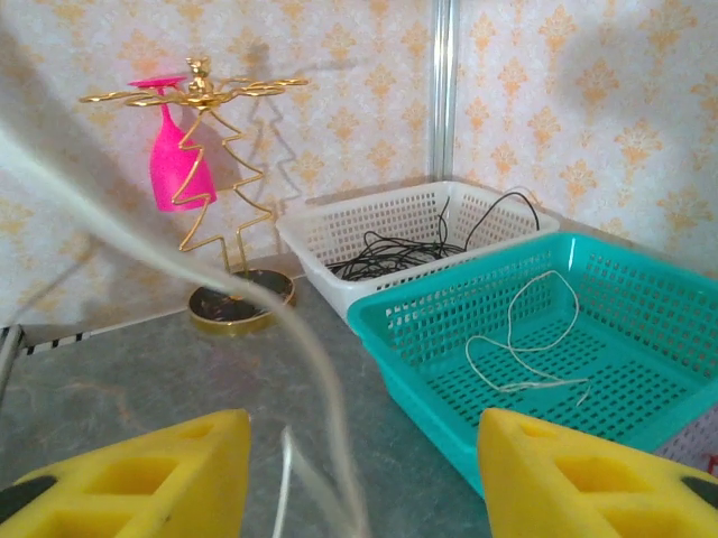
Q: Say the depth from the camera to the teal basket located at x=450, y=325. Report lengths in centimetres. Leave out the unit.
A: 50.5
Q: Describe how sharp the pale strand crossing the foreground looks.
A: The pale strand is blurry and out of focus.
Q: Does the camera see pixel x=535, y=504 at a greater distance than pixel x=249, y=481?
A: No
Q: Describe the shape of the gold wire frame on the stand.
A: It has a zigzag outline like a Christmas tree.
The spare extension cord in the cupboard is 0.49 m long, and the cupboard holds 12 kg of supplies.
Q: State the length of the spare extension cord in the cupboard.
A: 0.49 m
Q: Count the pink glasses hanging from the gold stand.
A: One
